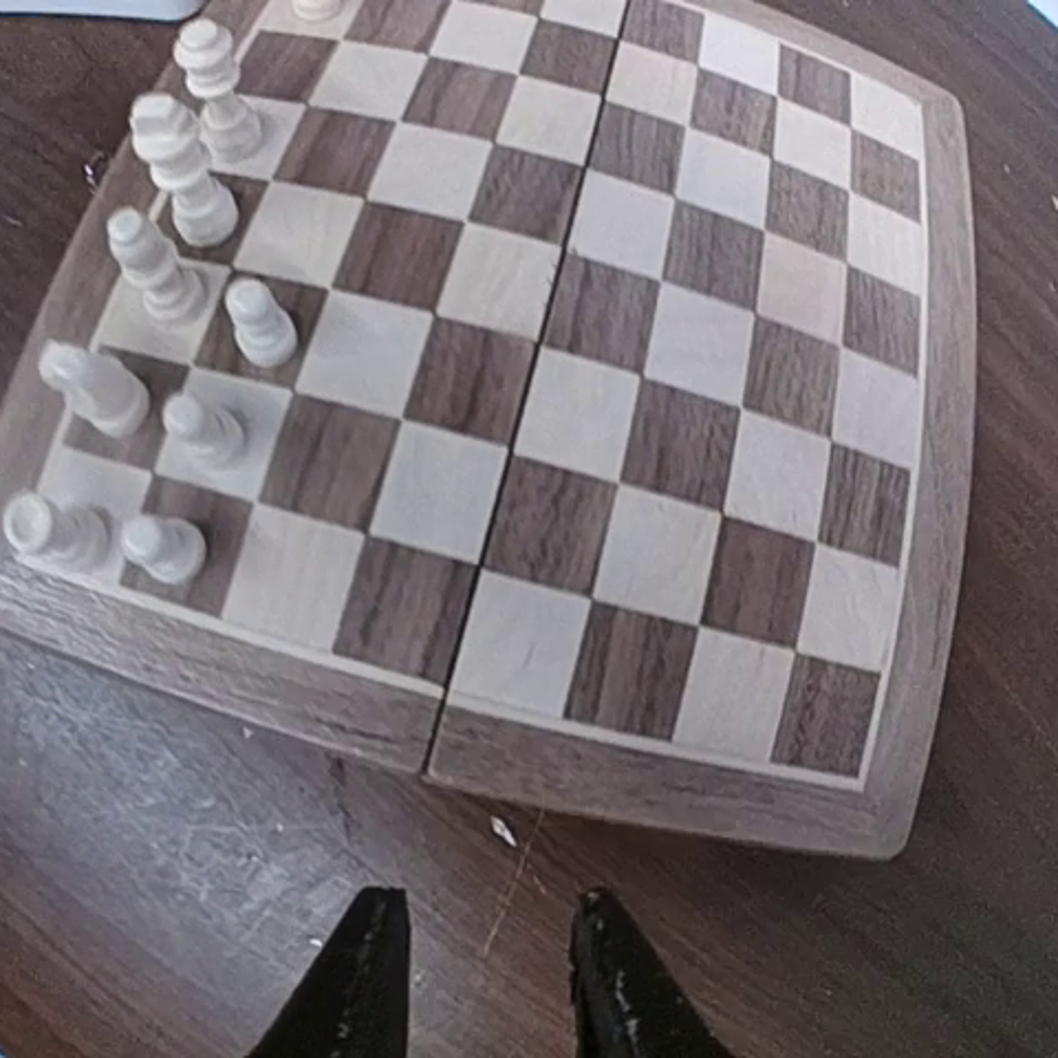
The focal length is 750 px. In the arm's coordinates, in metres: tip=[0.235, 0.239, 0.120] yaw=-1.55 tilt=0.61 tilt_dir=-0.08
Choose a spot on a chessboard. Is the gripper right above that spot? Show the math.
Chessboard: at (583, 523)
Where the gripper would land: (458, 794)
Gap right in the picture ≈ 0.031 m
Gap up in the picture ≈ 0.071 m
Picture right, in the arm's axes = (cos(yaw), sin(yaw)) = (cos(-1.55), sin(-1.55)) = (0.021, -1.000)
Picture up, in the arm's axes = (-sin(yaw), cos(yaw)) = (1.000, 0.021)
Move = gap right × picture right + gap up × picture up = 0.031 × (0.021, -1.000) + 0.071 × (1.000, 0.021) = (0.072, -0.030) m
New position = tip + move = (0.235, 0.239) + (0.072, -0.030) = (0.307, 0.209) m
Distance to move = √(0.072² + (-0.030)²) = 0.078 m
Lined up (within 0.02 m)? 0.078 ≥ 0.02, so no
